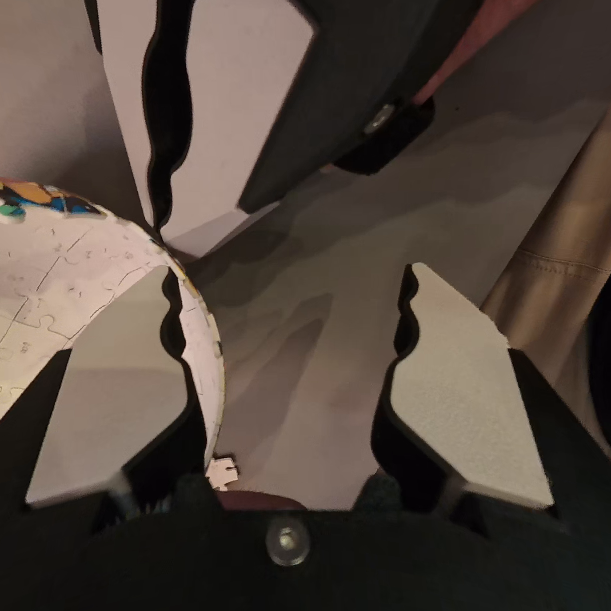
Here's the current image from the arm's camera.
<question>Estimate how far from the lens the point at (175, 528) is.
A. 15cm B. 5cm C. 9cm D. 3cm</question>
<answer>B</answer>
<question>What's the distance from my viewpoint to the point at (577, 459)?
A. 12cm B. 7cm</question>
<answer>B</answer>
<question>Depth reading at the point at (162, 122)?
A. 3cm B. 5cm C. 9cm D. 16cm</question>
<answer>C</answer>
<question>Depth check: which is nearer the camera, the point at (311, 468) or the point at (125, 337)?
A. the point at (311, 468) B. the point at (125, 337)</question>
<answer>B</answer>
<question>which one is more distant the point at (464, 170) or the point at (373, 128)
A. the point at (373, 128) B. the point at (464, 170)</question>
<answer>B</answer>
